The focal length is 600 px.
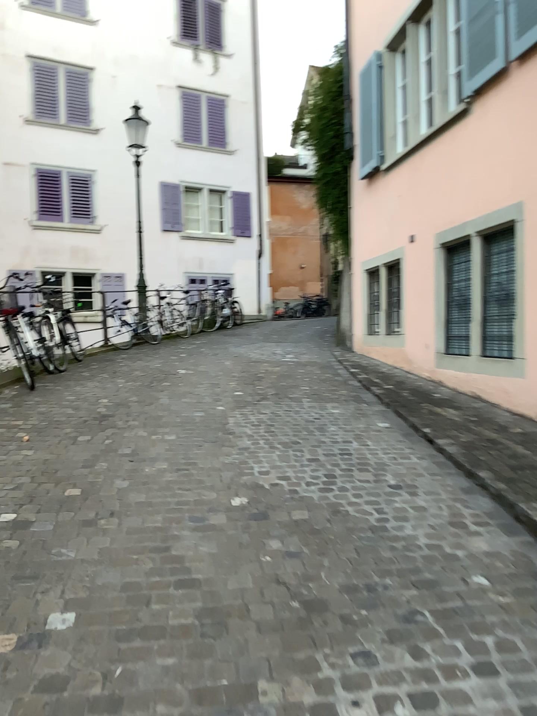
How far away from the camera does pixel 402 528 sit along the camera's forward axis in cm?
285

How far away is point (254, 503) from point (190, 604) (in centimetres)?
96

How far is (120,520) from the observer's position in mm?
2881

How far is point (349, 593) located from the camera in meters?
2.30

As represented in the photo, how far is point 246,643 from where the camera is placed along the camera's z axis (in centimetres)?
199

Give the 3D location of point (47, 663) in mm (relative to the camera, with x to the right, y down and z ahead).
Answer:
(-689, 980, 1867)

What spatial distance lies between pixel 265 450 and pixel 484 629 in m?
2.10

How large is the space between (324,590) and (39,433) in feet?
8.95

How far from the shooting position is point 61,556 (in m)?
2.53

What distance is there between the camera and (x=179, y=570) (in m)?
2.43

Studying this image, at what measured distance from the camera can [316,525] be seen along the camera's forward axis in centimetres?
287

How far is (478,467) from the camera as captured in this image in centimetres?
358

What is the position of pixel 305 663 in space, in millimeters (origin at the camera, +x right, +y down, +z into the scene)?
(119, 996, 1896)

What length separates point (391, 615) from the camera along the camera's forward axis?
2.15 metres

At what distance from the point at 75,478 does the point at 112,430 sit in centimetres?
94

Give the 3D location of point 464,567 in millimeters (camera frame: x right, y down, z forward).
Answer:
(823, 910, 2490)

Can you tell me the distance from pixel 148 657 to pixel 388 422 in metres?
3.19
